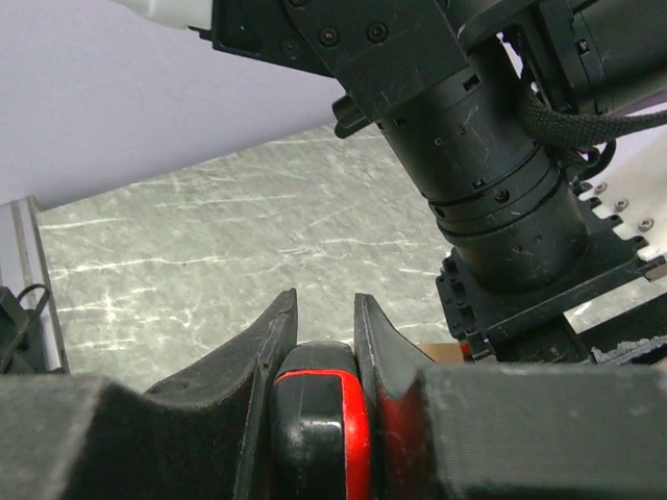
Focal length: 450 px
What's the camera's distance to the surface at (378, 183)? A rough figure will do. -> 65cm.
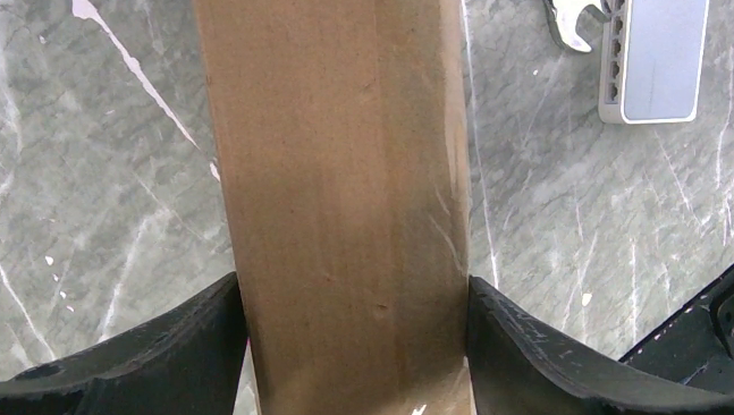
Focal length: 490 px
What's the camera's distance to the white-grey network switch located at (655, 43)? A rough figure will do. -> 33cm.
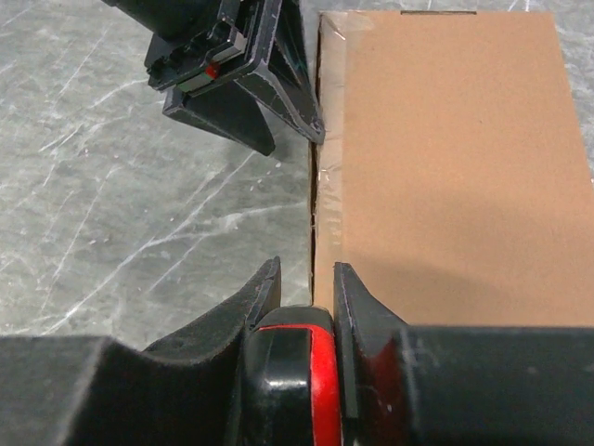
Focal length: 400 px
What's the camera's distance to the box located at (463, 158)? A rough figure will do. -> 26cm.
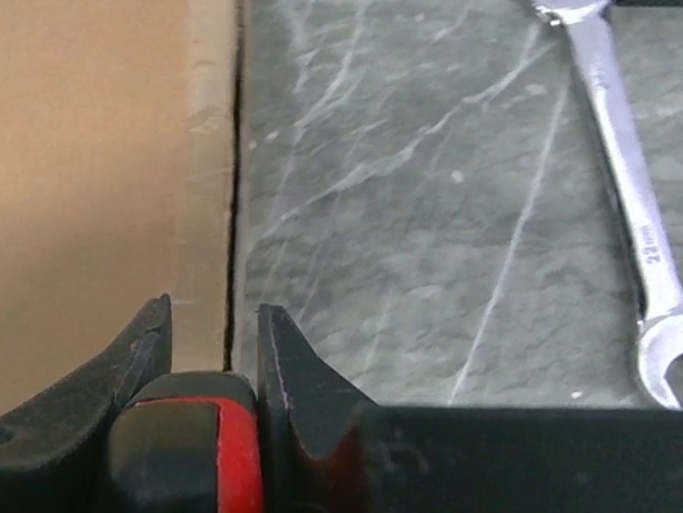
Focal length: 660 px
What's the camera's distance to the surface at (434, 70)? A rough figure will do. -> 30cm.
